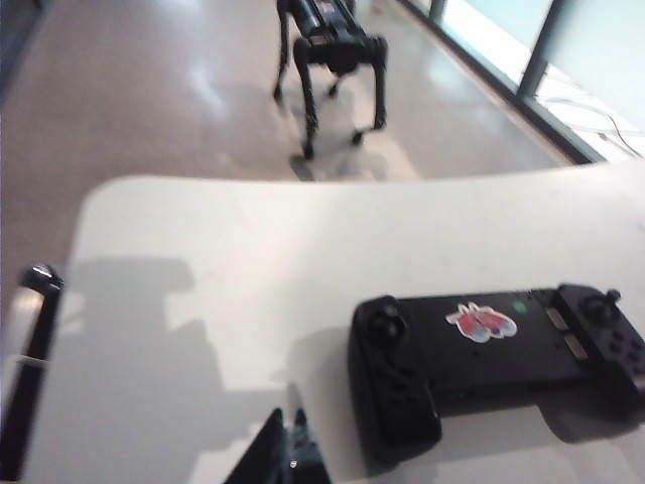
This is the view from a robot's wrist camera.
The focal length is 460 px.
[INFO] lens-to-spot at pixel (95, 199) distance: 16.8 inches.
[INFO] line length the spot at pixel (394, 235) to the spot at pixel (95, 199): 11.2 inches.
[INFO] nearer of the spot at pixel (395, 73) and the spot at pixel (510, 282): The spot at pixel (510, 282).
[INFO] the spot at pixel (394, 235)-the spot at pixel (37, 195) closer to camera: The spot at pixel (394, 235).
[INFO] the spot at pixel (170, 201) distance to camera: 17.3 inches.
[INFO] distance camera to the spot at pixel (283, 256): 16.0 inches.
